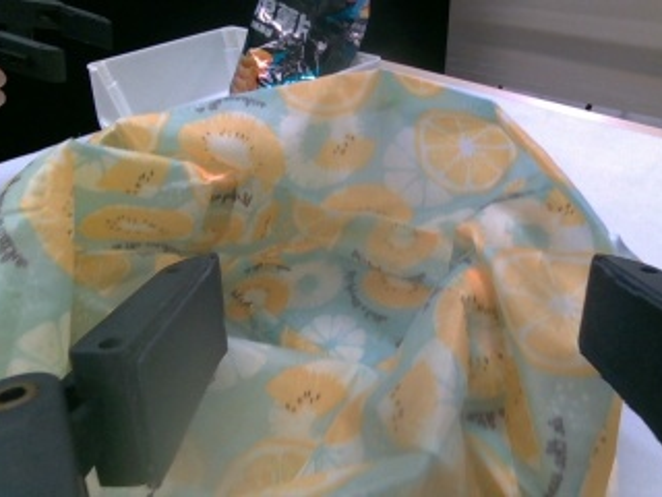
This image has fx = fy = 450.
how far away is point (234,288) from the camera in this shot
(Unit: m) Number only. 0.238
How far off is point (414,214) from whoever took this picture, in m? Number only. 0.210
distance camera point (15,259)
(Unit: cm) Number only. 13.3
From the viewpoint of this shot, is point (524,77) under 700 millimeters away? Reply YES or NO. NO
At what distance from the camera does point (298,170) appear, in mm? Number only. 212
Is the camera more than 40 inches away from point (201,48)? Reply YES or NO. NO
